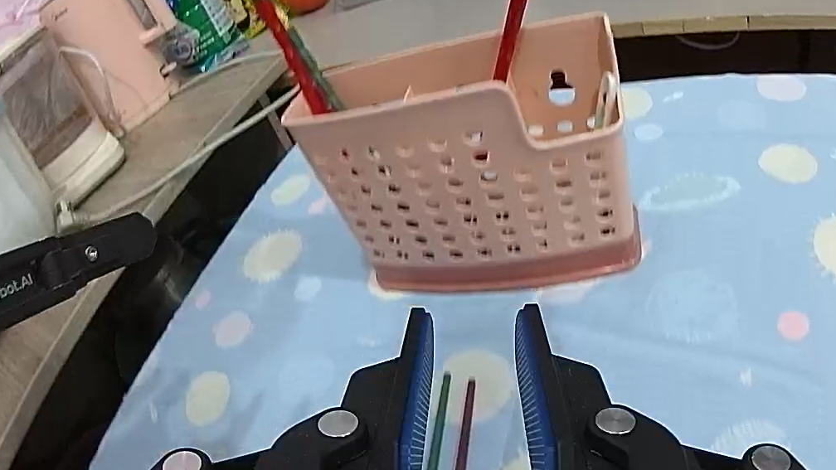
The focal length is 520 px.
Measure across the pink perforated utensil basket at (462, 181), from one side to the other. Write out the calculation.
Actual size: about 15.8 cm
Edges: (441, 44), (486, 289)
Size in pixels = sqrt((486 - 441)^2 + (289 - 44)^2) = 249 px
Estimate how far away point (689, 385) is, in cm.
23.9
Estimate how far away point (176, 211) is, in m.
0.627
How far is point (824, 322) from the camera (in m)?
0.234
